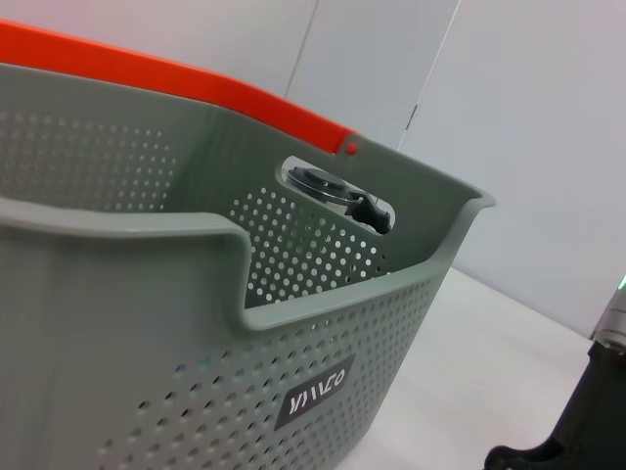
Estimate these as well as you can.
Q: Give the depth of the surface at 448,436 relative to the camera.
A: Roughly 47.5 centimetres from the viewpoint.
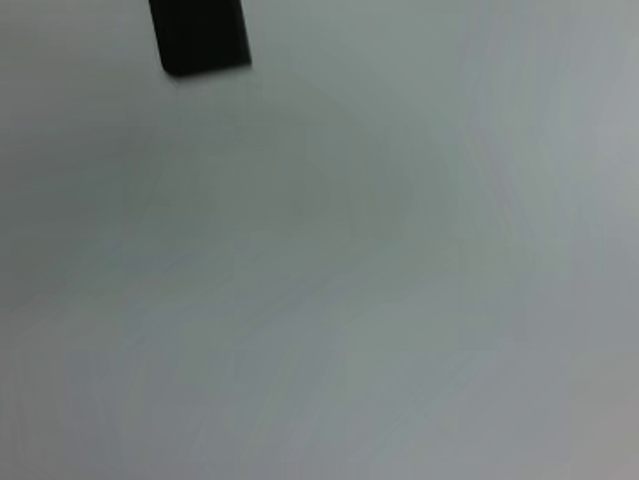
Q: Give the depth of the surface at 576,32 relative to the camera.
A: Roughly 33.0 centimetres from the viewpoint.
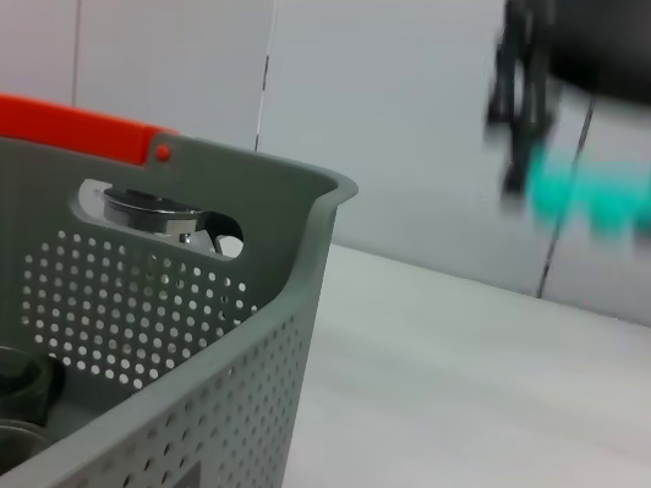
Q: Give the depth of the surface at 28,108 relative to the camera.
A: Roughly 43.3 centimetres from the viewpoint.
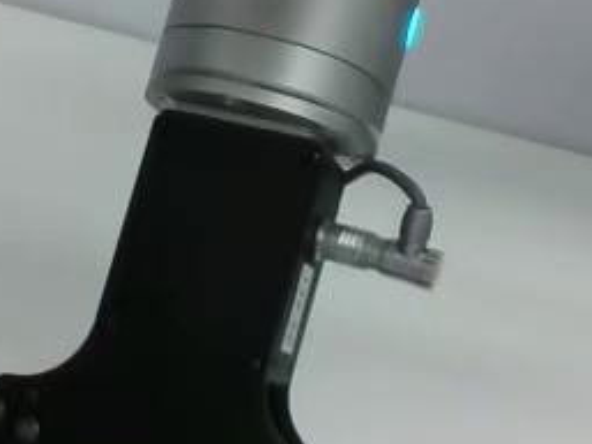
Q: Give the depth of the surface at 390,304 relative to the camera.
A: Roughly 59.6 centimetres from the viewpoint.
